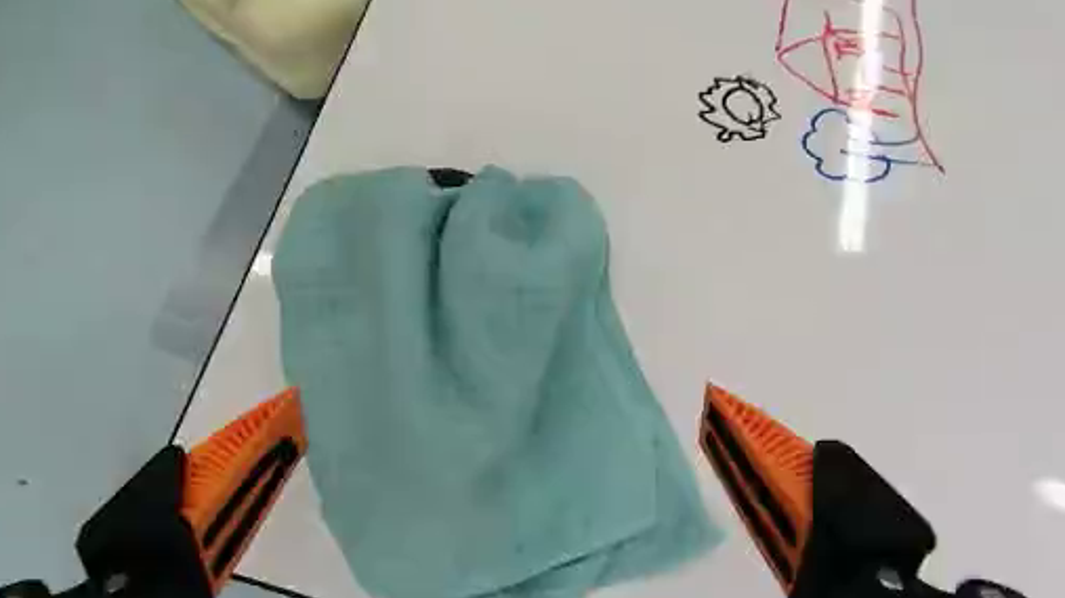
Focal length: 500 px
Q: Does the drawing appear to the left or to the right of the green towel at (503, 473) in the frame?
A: right
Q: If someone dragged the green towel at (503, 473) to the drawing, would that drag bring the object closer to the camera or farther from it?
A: farther
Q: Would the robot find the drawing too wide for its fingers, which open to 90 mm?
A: no
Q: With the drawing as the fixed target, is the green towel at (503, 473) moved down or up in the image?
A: up
